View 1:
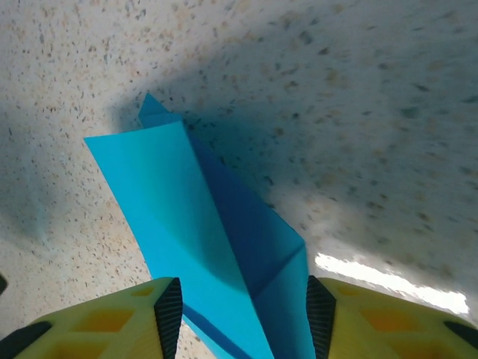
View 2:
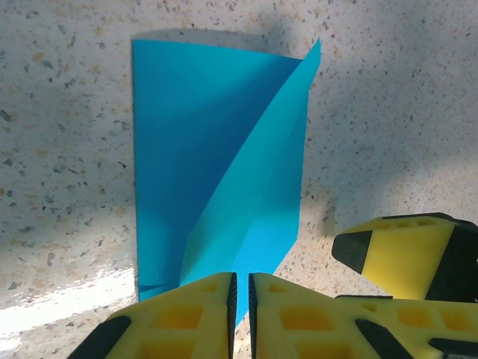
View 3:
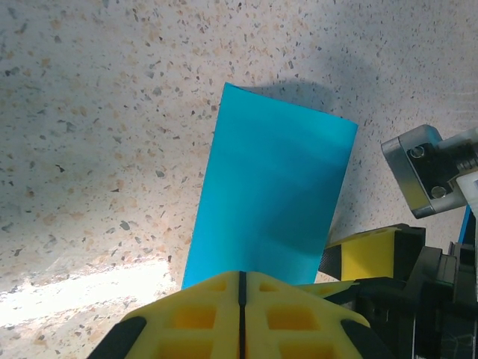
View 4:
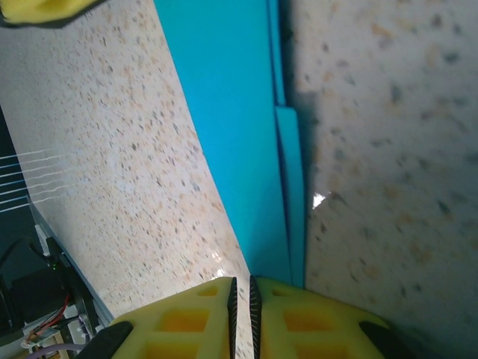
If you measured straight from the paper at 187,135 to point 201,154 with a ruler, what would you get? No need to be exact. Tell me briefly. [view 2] Looks like 1 cm.
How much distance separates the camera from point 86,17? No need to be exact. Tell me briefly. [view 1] 14 cm.
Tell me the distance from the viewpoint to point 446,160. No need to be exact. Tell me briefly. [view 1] Depth: 8 cm.
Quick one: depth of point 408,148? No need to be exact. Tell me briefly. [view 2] 23 cm from the camera.
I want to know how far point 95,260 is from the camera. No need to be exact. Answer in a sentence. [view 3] Its depth is about 12 cm.
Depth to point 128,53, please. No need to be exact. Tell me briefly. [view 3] 11 cm from the camera.
